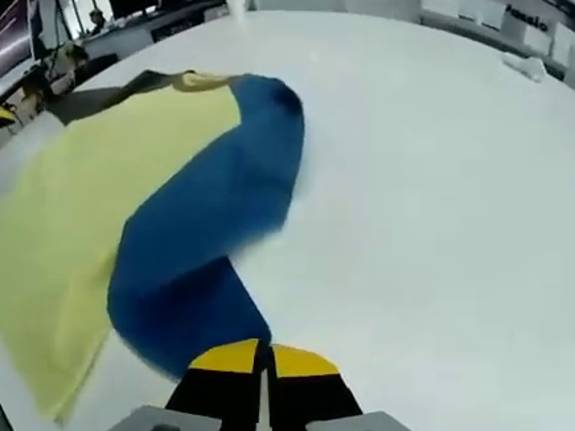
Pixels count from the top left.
Q1. I'd like to know the distance between the blue sleeve seen at (204, 228) and pixel (479, 187).
A1. Straight line: 8.9 in.

Q2. I'd like to know the distance between pixel (81, 56) and pixel (321, 32).
A2. Straight line: 198.9 in.

Q3. I'd like to know the distance between pixel (69, 124) and pixel (452, 333).
A3. Straight line: 21.3 in.

Q4. I'd like to know the distance between pixel (183, 325) and pixel (455, 270).
A4. Straight line: 6.7 in.

